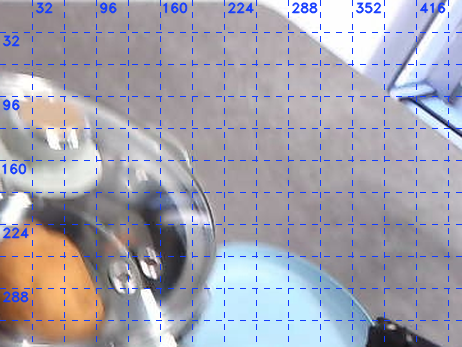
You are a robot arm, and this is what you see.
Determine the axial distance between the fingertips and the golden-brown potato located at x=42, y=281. 0.209 metres.
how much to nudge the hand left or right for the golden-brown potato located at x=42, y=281 0.082 metres left.
